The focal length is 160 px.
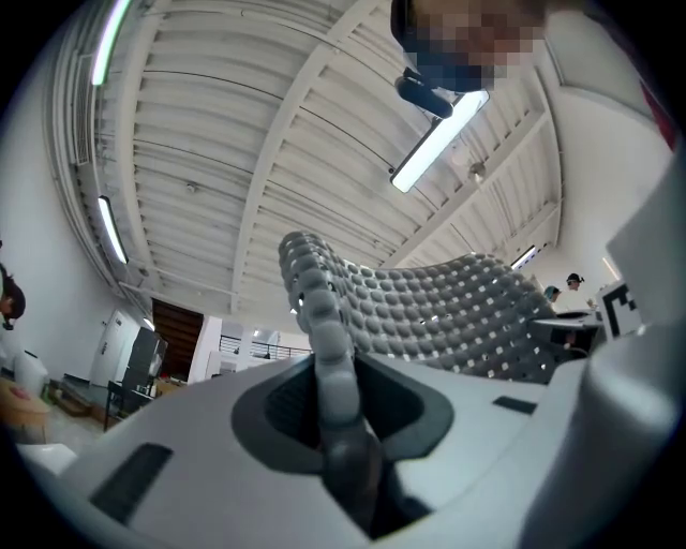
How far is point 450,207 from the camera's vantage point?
1559mm

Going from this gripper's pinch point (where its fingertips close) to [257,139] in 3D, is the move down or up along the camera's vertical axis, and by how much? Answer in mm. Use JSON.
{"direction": "up", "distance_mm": 1184}

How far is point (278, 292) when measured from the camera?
269.0 cm

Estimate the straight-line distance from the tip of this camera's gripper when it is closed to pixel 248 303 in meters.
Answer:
3.391

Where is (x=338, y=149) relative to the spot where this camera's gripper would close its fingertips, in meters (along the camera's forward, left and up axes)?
(1.092, 0.018, 1.135)

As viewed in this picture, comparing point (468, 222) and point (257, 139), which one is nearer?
point (257, 139)

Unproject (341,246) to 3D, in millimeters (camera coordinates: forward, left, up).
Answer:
(2043, -25, 354)

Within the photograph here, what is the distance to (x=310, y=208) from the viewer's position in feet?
5.307

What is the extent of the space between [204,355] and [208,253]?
2382 millimetres

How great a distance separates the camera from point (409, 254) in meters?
1.974

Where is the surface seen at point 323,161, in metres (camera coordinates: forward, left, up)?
(1.270, 0.145, 1.007)

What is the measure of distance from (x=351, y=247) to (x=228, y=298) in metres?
2.530

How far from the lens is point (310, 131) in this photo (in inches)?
41.91

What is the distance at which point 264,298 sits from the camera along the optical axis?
2.803 metres

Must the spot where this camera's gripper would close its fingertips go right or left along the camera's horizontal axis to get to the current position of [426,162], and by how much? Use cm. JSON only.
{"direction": "right", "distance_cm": 66.7}

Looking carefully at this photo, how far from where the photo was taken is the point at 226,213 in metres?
1.513

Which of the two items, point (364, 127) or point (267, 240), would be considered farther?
point (267, 240)

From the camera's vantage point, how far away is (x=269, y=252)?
200.7 cm

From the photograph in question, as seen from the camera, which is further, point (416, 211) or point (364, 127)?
point (416, 211)

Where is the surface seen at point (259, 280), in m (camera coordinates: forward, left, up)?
(2.408, 1.261, -0.108)

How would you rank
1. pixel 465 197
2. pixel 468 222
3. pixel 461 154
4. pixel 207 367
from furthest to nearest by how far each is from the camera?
pixel 207 367 → pixel 468 222 → pixel 465 197 → pixel 461 154

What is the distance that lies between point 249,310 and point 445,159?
4.002 m

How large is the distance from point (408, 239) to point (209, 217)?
246.3cm

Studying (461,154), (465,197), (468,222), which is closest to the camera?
(461,154)

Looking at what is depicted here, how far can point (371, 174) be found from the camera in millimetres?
1389

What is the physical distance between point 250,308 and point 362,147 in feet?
10.873

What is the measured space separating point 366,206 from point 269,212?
40.95 inches
